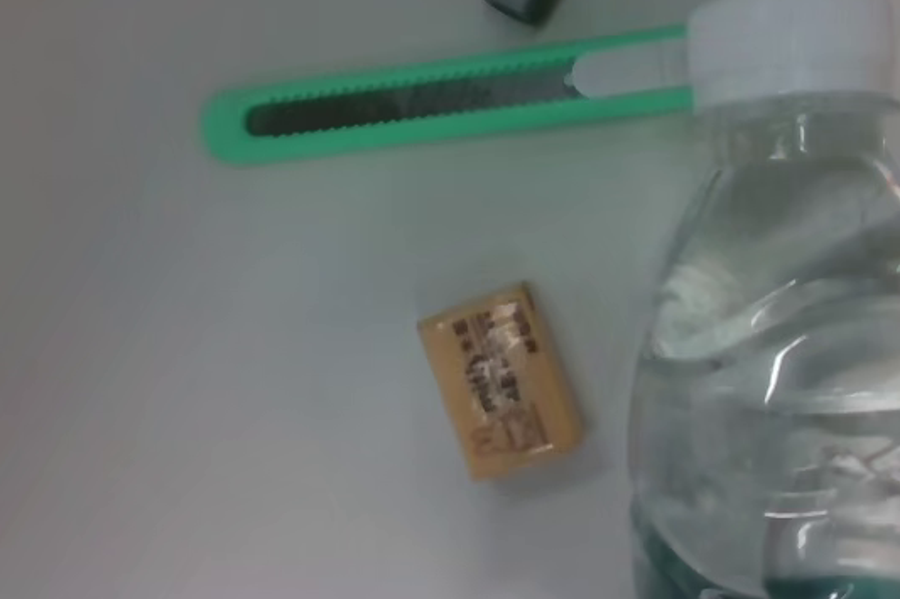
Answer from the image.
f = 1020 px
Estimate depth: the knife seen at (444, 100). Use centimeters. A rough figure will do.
Roughly 20 cm.
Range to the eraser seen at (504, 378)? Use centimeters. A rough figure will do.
Somewhere near 19 cm.
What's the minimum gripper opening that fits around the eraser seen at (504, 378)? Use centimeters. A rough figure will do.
About 2 cm.
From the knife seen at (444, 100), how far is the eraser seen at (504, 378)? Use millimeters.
Approximately 55 mm.
